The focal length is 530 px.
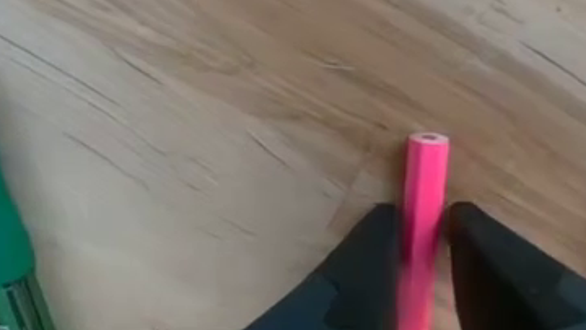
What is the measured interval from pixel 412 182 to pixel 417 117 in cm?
1.2

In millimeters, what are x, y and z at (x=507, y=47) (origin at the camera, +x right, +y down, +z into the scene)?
(38, -21, 89)

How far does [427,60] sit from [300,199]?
3.6 cm

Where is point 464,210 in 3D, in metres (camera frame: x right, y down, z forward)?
(0.033, 0.009, 0.097)

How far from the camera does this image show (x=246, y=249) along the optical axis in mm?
110

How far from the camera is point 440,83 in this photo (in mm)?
93

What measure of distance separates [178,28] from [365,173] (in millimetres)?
43

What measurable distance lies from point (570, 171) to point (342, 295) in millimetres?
56

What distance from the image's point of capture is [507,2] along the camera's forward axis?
86mm

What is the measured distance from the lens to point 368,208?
103 mm

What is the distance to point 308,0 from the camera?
0.091 m

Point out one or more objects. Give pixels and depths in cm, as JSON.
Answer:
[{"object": "thin pink stick", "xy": [419, 249], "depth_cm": 10.0}]

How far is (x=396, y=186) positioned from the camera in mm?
101

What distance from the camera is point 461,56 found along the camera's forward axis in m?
0.090

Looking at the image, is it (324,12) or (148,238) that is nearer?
(324,12)

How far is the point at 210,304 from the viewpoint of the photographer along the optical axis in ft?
0.379
